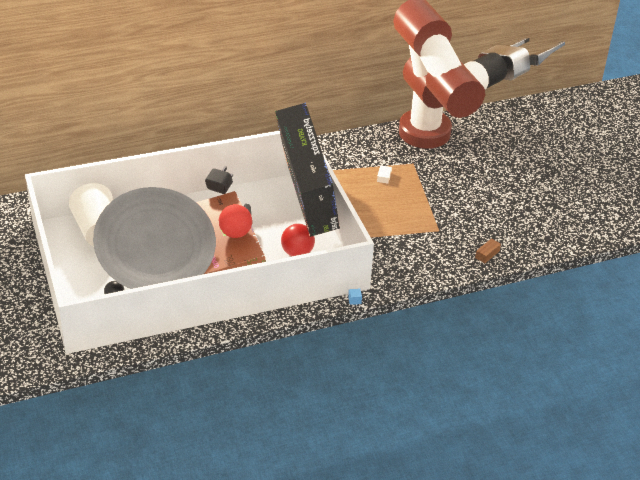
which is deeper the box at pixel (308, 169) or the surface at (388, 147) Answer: surface at (388, 147)
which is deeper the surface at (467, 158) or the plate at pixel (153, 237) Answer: surface at (467, 158)
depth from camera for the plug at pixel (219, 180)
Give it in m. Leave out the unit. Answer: 2.42
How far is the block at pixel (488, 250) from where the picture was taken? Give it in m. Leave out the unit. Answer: 2.43
